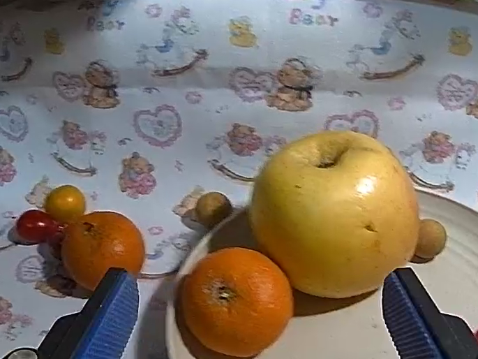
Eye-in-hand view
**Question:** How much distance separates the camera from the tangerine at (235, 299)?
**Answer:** 173 millimeters

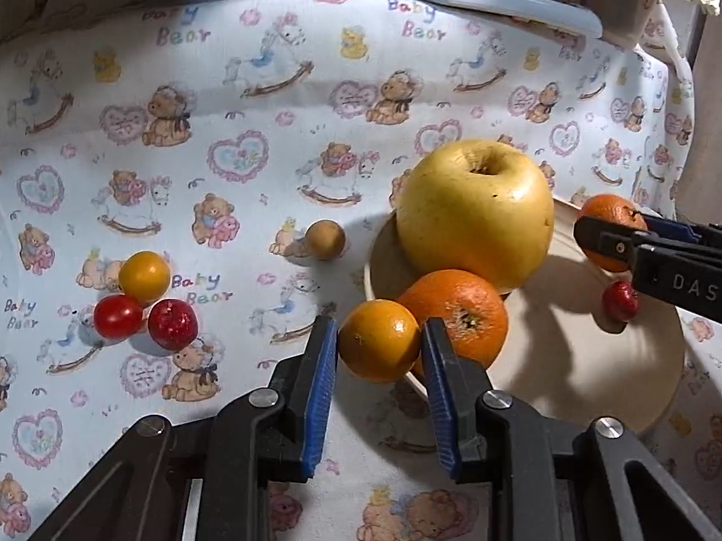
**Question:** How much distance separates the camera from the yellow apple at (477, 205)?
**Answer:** 162 millimeters

